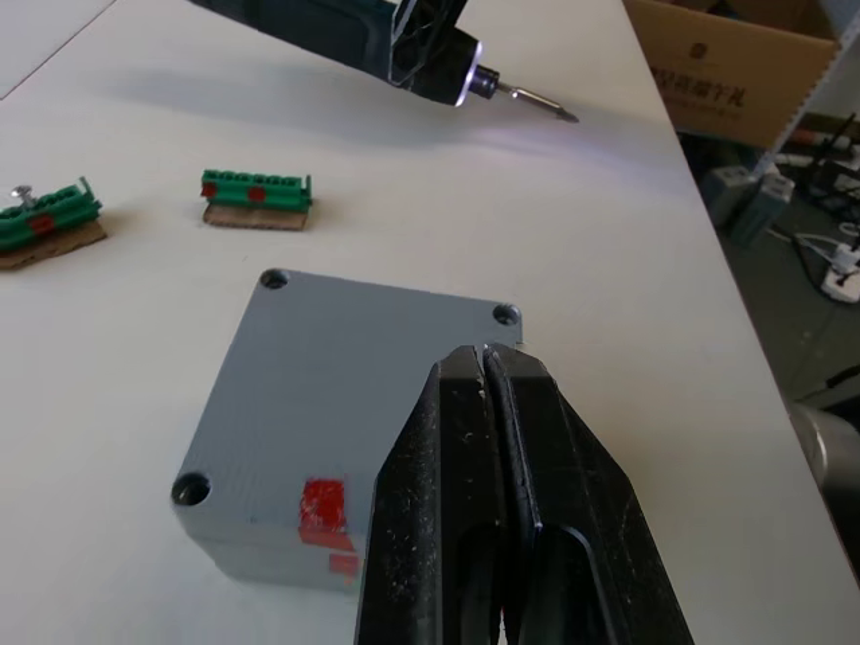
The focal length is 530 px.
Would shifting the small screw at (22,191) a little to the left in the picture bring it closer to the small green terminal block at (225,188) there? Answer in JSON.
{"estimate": "no"}
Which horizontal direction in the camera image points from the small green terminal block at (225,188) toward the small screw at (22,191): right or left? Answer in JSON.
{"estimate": "left"}
